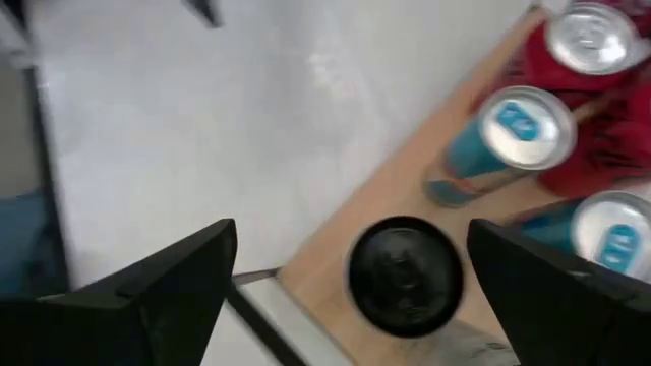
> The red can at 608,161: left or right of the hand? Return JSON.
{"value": "right"}
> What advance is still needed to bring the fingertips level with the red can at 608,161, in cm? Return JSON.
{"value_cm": 12.8}
